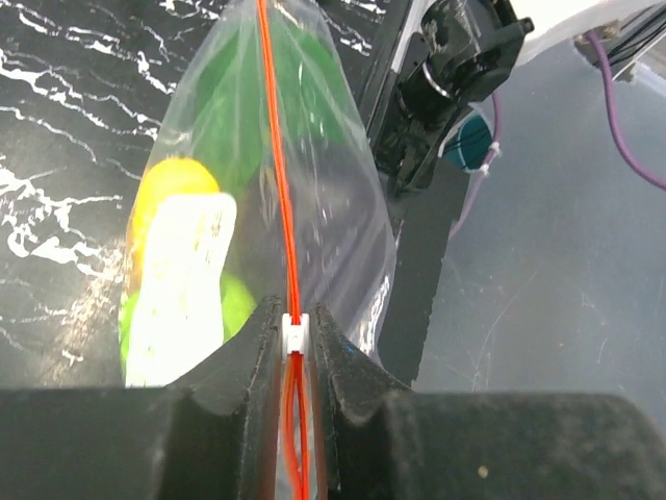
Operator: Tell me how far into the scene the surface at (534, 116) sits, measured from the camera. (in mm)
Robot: 592 millimetres
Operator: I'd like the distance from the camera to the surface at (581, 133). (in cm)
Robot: 61.5 centimetres
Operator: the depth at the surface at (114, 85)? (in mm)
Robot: 396 millimetres
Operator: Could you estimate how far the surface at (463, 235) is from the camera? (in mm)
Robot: 493 millimetres
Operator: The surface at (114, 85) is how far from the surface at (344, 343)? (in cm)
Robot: 39.5 centimetres
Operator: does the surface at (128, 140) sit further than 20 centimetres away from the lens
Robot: yep
